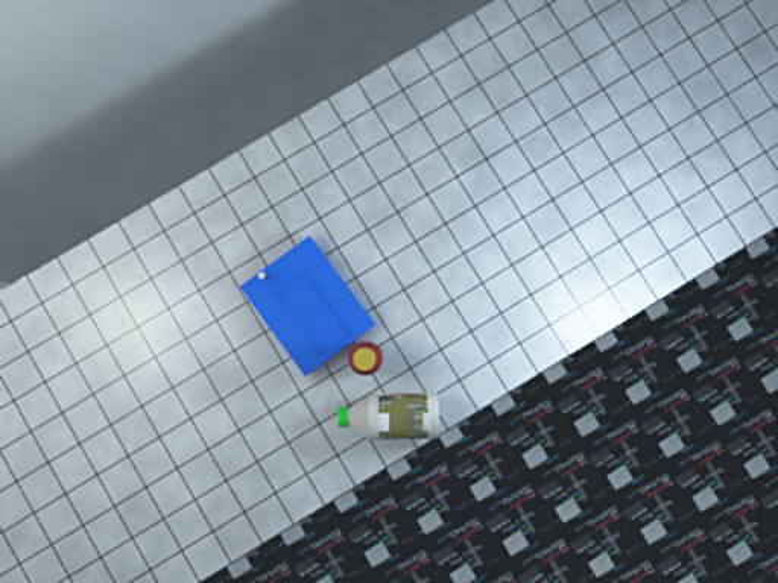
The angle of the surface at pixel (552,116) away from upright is 90 degrees.
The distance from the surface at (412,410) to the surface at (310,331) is 19.3cm.
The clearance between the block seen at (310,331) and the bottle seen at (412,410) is 6.7cm.
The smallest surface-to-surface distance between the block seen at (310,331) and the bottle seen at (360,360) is 0.8cm.
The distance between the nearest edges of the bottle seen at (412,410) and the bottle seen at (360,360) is 3.0cm.
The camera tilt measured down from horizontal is 85 degrees.
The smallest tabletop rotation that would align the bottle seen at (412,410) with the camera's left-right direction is 1 degree.
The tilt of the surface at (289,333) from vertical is 90 degrees.
